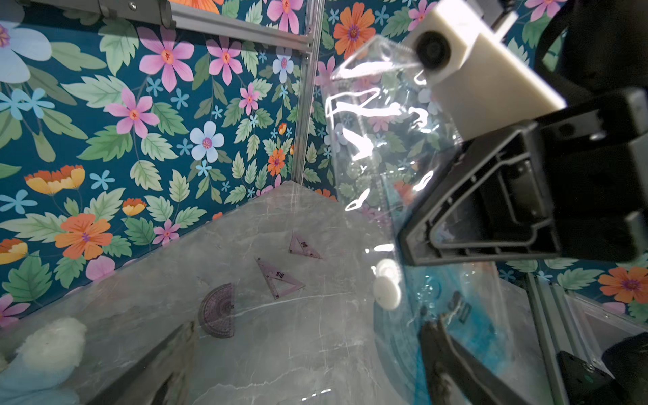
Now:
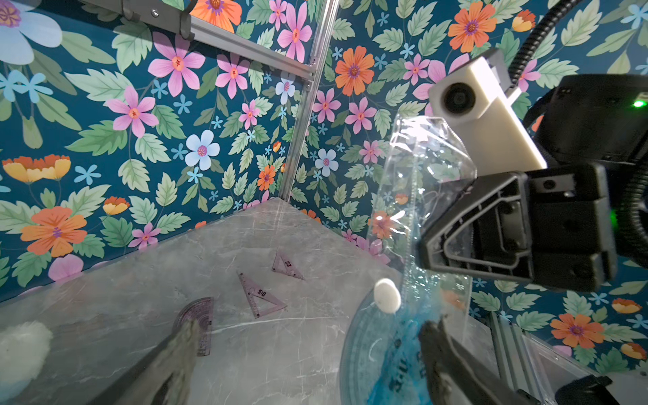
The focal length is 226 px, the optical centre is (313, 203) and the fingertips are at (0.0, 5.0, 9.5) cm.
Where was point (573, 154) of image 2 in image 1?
[611, 76]
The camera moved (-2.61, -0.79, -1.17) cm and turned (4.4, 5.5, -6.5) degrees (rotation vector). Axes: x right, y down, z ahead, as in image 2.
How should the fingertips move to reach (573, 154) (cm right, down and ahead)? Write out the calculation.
In image 1: (611, 76)
Lens distortion: small, but non-square pixels can throw off triangulation
Estimated depth ~ 16.5 cm
Right of the camera ~ 19.0 cm
Down from the camera ~ -3.4 cm
From the fingertips = (right, down, depth) - fingertips = (19.0, -3.4, 16.5) - (0.0, 5.0, 9.5) = (19.0, -8.4, 7.0) cm
Between the fingers? no
